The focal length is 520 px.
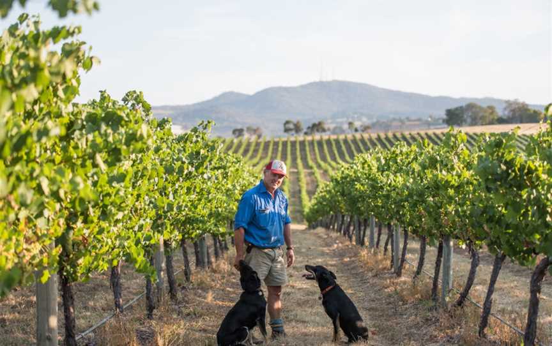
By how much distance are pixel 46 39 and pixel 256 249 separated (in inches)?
184

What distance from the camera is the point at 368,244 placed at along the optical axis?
24812mm

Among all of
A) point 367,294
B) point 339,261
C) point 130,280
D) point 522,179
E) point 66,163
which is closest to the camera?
point 66,163

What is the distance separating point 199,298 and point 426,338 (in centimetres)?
518

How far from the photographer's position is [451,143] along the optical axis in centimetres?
924

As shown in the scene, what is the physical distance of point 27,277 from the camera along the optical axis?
4.40m

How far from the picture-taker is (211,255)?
2589 centimetres

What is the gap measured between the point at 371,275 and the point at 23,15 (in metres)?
12.6

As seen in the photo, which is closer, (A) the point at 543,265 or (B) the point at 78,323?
(A) the point at 543,265

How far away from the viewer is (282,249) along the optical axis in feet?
26.4

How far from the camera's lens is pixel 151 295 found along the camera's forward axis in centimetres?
931

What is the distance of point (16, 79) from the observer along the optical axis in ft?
10.2

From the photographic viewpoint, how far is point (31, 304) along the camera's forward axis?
431 inches

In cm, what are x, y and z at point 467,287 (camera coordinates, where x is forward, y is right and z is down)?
(892, 328, 196)

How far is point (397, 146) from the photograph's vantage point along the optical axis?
1788cm

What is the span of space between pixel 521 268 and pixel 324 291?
11.8 metres

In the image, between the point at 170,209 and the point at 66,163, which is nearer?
the point at 66,163

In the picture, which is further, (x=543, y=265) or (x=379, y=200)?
(x=379, y=200)

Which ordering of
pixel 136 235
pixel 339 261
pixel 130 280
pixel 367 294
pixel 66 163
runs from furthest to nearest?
1. pixel 339 261
2. pixel 130 280
3. pixel 367 294
4. pixel 136 235
5. pixel 66 163

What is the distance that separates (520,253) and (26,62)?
5732mm

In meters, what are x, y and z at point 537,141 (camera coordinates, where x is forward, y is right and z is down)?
(6.39, 3.20, -0.39)

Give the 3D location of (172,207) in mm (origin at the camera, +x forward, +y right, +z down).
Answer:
(9125, -1816, 598)

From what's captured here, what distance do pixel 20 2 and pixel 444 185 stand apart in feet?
25.6
